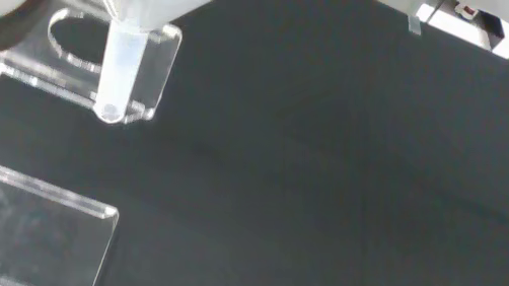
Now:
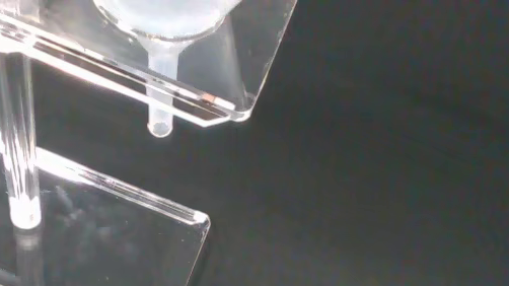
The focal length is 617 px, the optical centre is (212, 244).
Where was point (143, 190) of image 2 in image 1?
[66, 189]
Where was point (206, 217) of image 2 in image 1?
[115, 211]
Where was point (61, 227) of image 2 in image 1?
[0, 219]
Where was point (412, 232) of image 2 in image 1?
[270, 224]
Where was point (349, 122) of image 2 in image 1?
[221, 145]
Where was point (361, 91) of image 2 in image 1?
[230, 123]
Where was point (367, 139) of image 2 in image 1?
[235, 157]
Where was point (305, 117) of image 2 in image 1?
[188, 140]
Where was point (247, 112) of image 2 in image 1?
[152, 111]
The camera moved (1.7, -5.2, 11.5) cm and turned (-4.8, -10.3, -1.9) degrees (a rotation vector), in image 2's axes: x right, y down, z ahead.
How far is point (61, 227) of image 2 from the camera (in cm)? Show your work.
Same point in image 1: (0, 219)
Lens distortion: small
Without the rotation = (0, 219) rotated by (4.8, 10.3, 1.9) degrees = (119, 164)
Disparity in y = 164 - 227 = -63 px
Pixels from centre = 164 - 244 = -80 px
Depth = (focal length * move down - pixels from centre * move ahead) / disparity = (617 * (-5.2) - (-80) * 11.5) / (-63) = (-3208.4 - (-920)) / (-63) = -2288.4 / (-63) = 36.3 cm
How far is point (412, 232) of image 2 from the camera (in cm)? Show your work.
Same point in image 1: (270, 224)
Lens distortion: small
Without the rotation = (270, 224) rotated by (4.8, 10.3, 1.9) degrees = (387, 174)
Disparity in y = 174 - 232 = -58 px
Pixels from centre = 174 - 244 = -70 px
Depth = (focal length * move down - pixels from centre * move ahead) / disparity = (617 * (-5.2) - (-70) * 11.5) / (-58) = (-3208.4 - (-805)) / (-58) = -2403.4 / (-58) = 41.4 cm
